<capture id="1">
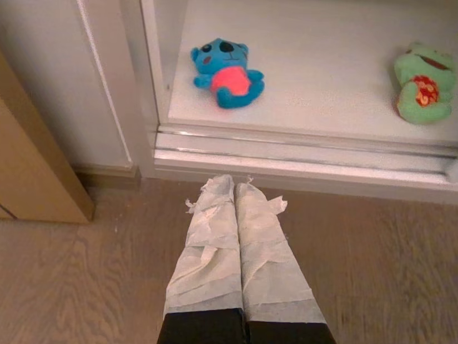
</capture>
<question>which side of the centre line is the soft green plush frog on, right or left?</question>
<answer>right</answer>
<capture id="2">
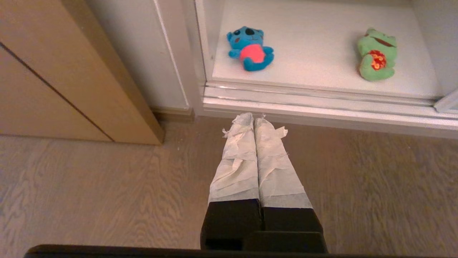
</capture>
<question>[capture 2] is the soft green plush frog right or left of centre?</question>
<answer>right</answer>
